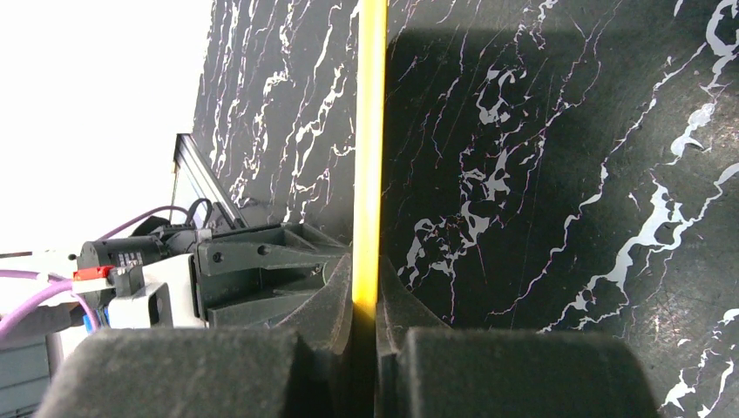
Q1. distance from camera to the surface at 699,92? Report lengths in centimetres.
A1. 19.5 centimetres

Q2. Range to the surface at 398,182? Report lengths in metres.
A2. 0.352 metres

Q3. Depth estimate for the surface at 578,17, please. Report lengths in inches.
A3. 9.2 inches

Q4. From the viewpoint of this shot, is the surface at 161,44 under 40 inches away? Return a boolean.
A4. true

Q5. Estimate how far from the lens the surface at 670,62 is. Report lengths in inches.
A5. 8.0 inches

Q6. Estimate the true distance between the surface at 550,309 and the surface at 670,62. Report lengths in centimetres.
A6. 16.3 centimetres

